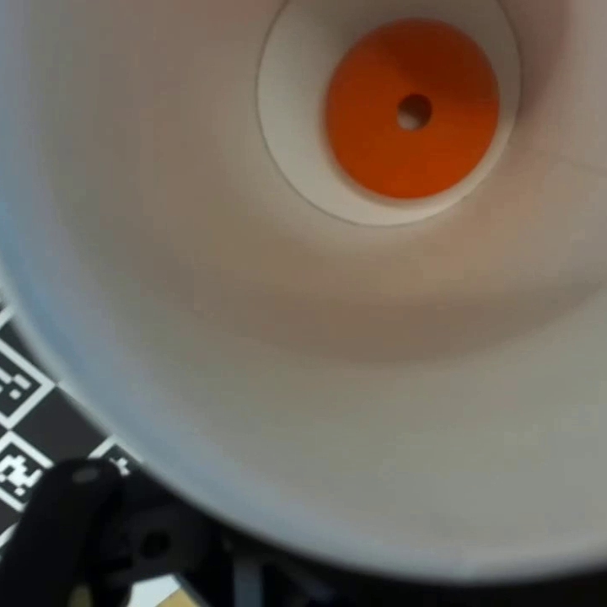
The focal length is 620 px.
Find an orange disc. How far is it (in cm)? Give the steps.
Position in the image: (412, 106)
Edges: (325, 109), (498, 109)
Size in the image = 498 - 325 = 173 px
Physical size ≈ 3.8 cm
Depth = focal length × physical size / size in the image = 620 × 3.8 / 173 = 13.6 cm
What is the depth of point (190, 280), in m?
0.078
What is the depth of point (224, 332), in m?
0.076
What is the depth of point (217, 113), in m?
0.115
